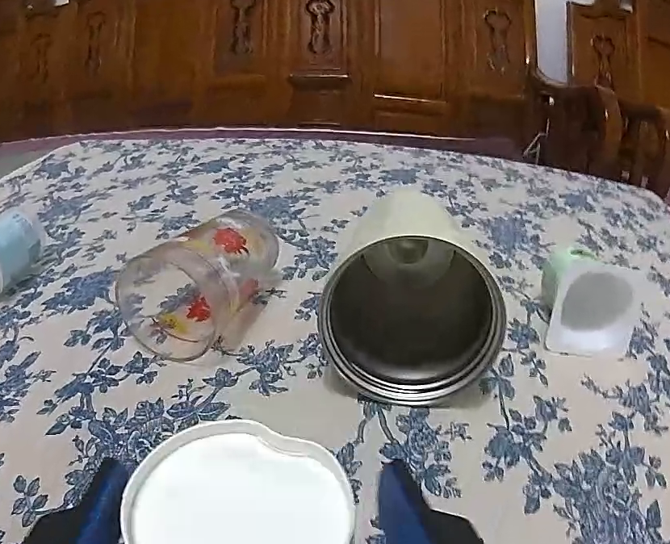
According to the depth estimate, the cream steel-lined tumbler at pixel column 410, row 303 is 27 centimetres from the camera.
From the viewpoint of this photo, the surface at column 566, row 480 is 21 centimetres away.
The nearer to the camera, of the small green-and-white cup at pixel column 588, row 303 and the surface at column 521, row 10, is the small green-and-white cup at pixel column 588, row 303.
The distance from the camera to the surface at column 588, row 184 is 66 centimetres.
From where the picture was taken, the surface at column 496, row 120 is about 129 centimetres away.
